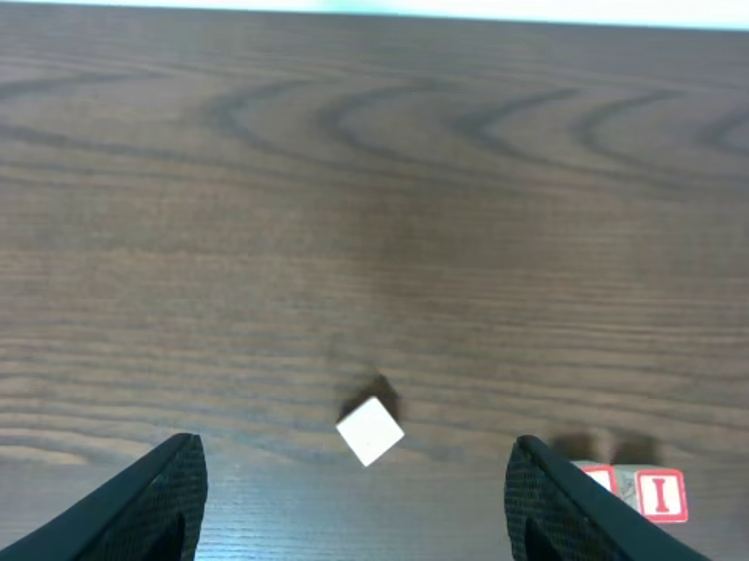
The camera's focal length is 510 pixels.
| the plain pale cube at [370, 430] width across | 3 centimetres |
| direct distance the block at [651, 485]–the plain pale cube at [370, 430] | 18 centimetres |
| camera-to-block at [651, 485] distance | 31 centimetres |
